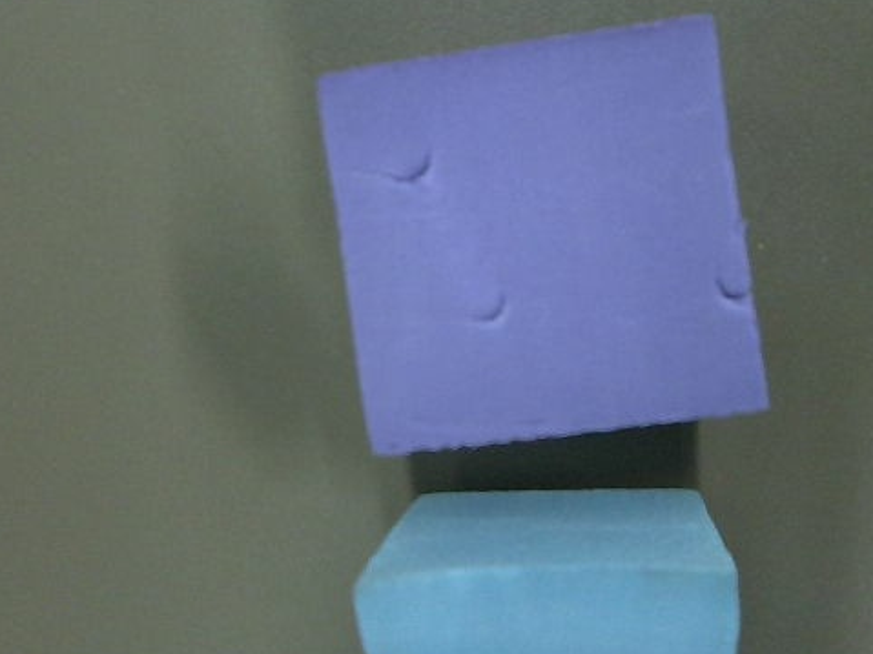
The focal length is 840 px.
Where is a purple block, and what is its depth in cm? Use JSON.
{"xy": [542, 223], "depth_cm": 12.8}
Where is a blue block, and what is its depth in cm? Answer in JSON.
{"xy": [602, 582], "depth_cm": 13.4}
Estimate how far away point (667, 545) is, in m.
0.141
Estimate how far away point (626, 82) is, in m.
0.126
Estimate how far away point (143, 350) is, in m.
0.198
